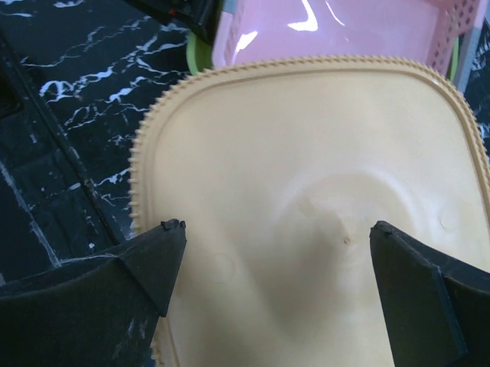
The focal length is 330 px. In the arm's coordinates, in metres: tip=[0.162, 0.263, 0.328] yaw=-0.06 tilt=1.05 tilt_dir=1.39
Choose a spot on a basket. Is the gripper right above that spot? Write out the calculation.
Basket: at (326, 23)
Spot straight below the gripper: (269, 227)
Gap right in the image ≈ 0.114 m
Gap up in the image ≈ 0.289 m
Image right, in the arm's axes = (cos(yaw), sin(yaw)) = (cos(-0.06), sin(-0.06)) = (0.998, -0.060)
Image up, in the arm's axes = (-sin(yaw), cos(yaw)) = (0.060, 0.998)
Move = gap right × image right + gap up × image up = 0.114 × (0.998, -0.060) + 0.289 × (0.060, 0.998) = (0.131, 0.282) m
Target = tip + move = (0.162, 0.263) + (0.131, 0.282) = (0.293, 0.545) m
Length of the move = √(0.131² + 0.282²) = 0.311 m
Lined up (within 0.02 m)? 0.311 ≥ 0.02, so no
